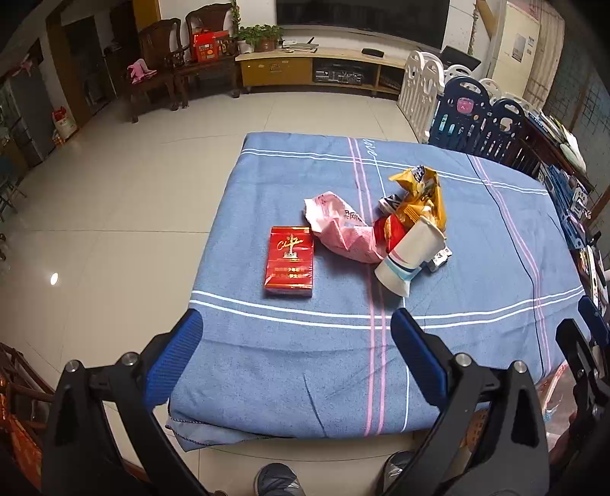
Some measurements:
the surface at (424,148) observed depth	472 mm
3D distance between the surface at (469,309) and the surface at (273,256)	287 mm
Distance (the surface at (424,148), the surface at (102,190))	1810 mm
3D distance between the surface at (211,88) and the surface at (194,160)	1362 mm
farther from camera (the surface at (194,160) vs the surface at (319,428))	the surface at (194,160)
